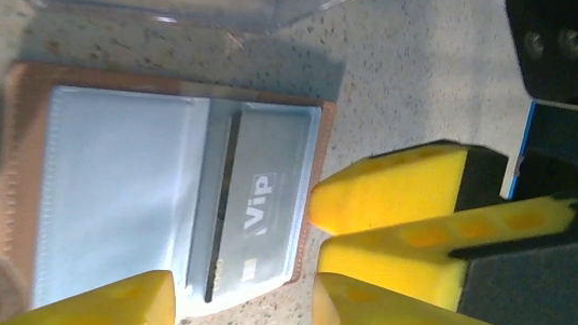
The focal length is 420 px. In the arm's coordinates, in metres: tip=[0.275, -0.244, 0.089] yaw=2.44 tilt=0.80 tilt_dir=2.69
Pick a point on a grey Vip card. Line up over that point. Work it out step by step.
Grey Vip card: at (257, 218)
Going straight down, the gripper lands at: (101, 202)
Gap right in the image ≈ 0.073 m
Gap up in the image ≈ -0.032 m
Image right, in the arm's axes = (cos(yaw), sin(yaw)) = (cos(2.44), sin(2.44)) = (-0.764, 0.645)
Image up, in the arm's axes = (-sin(yaw), cos(yaw)) = (-0.645, -0.764)
Move = gap right * image right + gap up * image up = 0.073 * (-0.764, 0.645) + (-0.032) * (-0.645, -0.764) = (-0.035, 0.072) m
Goal = tip + move = (0.275, -0.244) + (-0.035, 0.072) = (0.240, -0.172) m
Length of the move = sqrt((-0.035)^2 + 0.072^2) = 0.080 m
Lined up before moving (within 0.02 m)? 0.080 >= 0.02, so no
